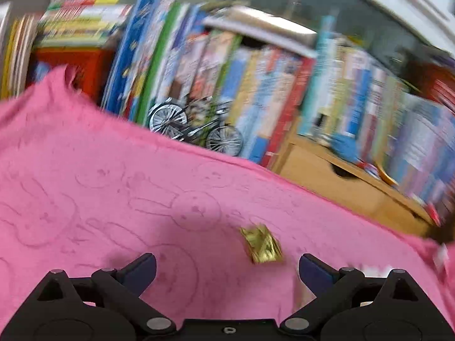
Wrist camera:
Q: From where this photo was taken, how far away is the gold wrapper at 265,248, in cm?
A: 24.1 centimeters.
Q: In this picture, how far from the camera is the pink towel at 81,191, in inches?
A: 8.9 inches.
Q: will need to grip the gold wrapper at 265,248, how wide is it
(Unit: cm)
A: 3.0 centimeters.
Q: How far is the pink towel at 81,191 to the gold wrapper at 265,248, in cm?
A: 21.2 centimeters.
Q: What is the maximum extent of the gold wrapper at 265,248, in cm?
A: 4.4 centimeters.
